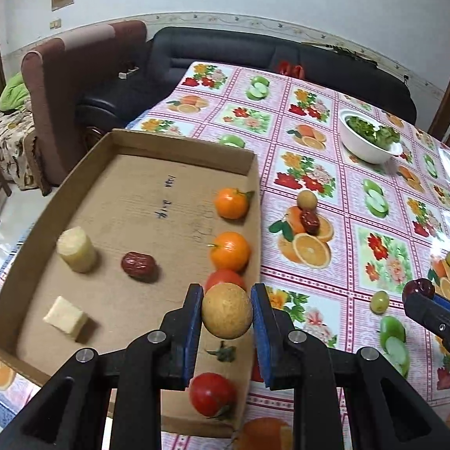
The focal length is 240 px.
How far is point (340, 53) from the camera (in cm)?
116.0
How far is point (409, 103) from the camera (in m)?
1.111
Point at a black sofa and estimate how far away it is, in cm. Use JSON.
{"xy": [222, 53], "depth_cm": 119.8}
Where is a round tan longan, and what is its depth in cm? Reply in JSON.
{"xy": [226, 310], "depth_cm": 10.2}
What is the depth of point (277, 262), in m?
0.241
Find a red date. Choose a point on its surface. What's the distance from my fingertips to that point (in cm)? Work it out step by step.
Where the fingertips would meet: at (225, 291), depth ≈ 13.1 cm
Red date: at (140, 265), depth ≈ 19.3 cm
Forward = object depth − fingertip depth = 19.3 − 13.1 = 6.2 cm
Right of the fingertips ≈ -7.2 cm
Down from the fingertips ≈ -0.4 cm
Distance = √(forward² + right² + down²) = √(6.2² + (-7.2)² + (-0.4)²) = 9.5 cm
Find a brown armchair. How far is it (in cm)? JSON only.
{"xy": [70, 90], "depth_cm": 92.8}
